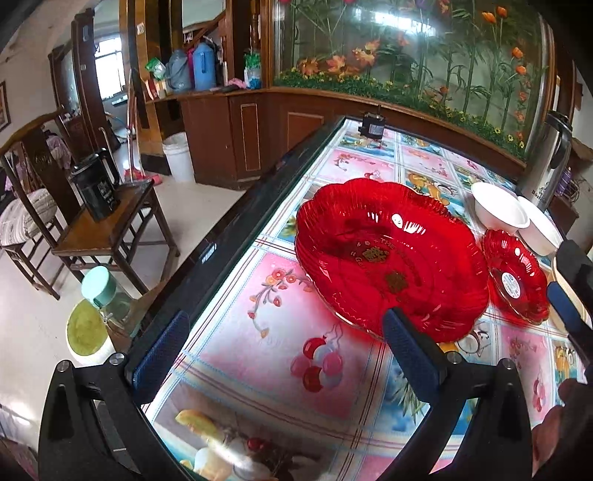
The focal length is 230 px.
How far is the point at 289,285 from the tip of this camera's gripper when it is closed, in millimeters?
76

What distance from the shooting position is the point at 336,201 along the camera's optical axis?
254mm

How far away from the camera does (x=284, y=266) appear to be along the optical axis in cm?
22.2

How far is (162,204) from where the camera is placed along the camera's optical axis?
1528mm

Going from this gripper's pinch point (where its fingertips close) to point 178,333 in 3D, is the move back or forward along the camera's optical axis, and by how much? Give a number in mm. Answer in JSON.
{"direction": "back", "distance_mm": 41}

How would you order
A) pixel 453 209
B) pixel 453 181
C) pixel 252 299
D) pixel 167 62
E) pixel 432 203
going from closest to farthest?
1. pixel 252 299
2. pixel 432 203
3. pixel 453 209
4. pixel 453 181
5. pixel 167 62

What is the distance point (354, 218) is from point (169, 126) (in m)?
1.981

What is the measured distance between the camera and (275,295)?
199 millimetres

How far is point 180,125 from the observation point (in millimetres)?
1683

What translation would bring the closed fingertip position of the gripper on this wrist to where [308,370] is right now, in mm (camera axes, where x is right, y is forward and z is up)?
(18, 20, -61)

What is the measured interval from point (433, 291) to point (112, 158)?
1087mm

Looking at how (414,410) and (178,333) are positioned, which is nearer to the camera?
(178,333)

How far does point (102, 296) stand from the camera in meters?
0.259

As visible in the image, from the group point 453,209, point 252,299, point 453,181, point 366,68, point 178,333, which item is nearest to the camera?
point 178,333

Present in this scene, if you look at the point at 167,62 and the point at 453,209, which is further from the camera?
the point at 167,62

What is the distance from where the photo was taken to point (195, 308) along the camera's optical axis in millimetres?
185

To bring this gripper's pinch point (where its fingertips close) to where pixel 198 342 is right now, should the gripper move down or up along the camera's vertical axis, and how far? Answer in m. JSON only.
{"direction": "down", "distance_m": 0.046}

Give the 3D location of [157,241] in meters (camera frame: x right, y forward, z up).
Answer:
(-0.705, 1.128, 0.004)

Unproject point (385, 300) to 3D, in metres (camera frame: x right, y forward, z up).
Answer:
(0.094, 0.194, -0.054)

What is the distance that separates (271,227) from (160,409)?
8.51 inches

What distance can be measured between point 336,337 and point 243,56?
1569 mm

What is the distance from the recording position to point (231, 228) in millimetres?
258

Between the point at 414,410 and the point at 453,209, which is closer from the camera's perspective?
the point at 414,410

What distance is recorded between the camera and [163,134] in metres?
1.596

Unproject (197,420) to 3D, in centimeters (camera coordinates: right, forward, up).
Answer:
(-6.2, 11.6, -12.6)

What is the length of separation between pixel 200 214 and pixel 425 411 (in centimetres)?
151.3

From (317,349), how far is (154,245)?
1.262 metres
